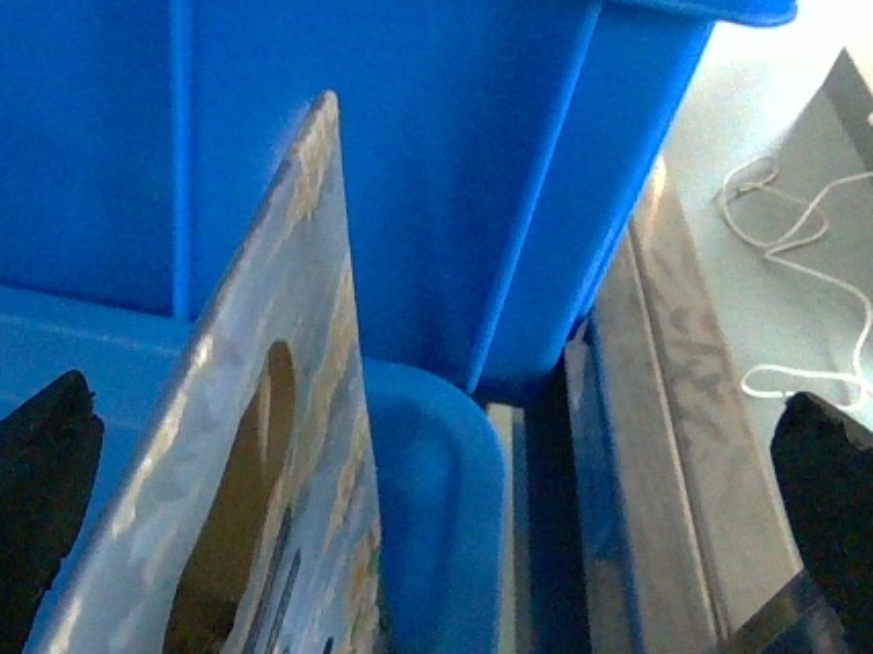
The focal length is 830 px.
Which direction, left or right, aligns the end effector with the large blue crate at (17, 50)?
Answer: Left.
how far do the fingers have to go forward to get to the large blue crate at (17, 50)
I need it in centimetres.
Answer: 12.9 centimeters.
